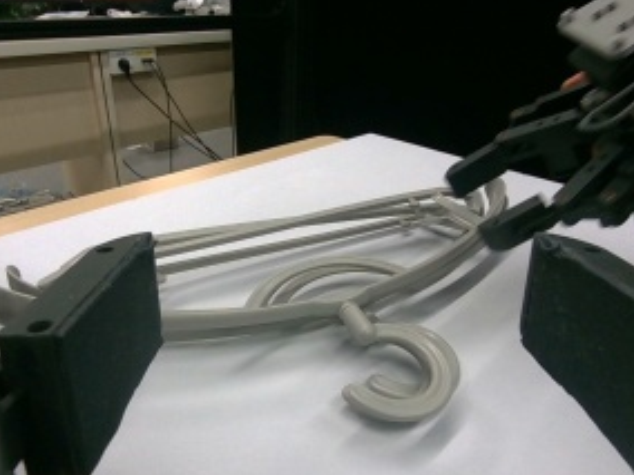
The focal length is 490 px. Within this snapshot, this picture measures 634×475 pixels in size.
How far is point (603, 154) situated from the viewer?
272 mm

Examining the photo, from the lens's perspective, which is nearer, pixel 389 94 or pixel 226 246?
pixel 226 246

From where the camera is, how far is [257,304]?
32.5 centimetres

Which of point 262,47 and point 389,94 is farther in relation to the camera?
point 262,47

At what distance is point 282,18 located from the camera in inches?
57.91

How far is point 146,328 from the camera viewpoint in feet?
0.299

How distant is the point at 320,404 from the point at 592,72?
248 millimetres

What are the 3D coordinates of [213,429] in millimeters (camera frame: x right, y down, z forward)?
(-55, 100, 254)

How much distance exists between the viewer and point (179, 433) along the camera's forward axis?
0.820 feet

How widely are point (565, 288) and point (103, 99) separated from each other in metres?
1.741

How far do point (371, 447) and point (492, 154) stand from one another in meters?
0.197

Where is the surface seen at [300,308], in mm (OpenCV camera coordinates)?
(-11, 46, 318)

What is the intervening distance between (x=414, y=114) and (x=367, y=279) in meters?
0.986

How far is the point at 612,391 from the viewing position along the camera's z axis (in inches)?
3.16

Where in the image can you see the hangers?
(300,293)

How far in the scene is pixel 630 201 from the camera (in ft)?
0.867

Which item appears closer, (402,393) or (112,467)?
(112,467)

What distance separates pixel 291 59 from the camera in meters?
1.500
